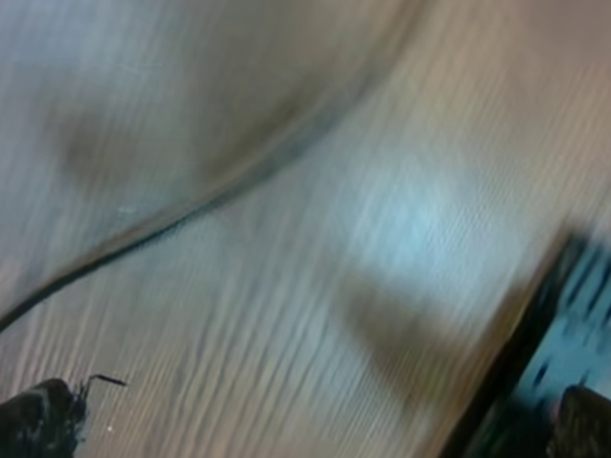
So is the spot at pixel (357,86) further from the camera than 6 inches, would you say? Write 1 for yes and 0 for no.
1

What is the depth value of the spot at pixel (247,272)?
About 10.4 inches from the camera.

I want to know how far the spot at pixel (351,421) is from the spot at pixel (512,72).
Somewhere around 9.3 inches.

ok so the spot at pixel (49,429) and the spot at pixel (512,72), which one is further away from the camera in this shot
The spot at pixel (512,72) is further away.

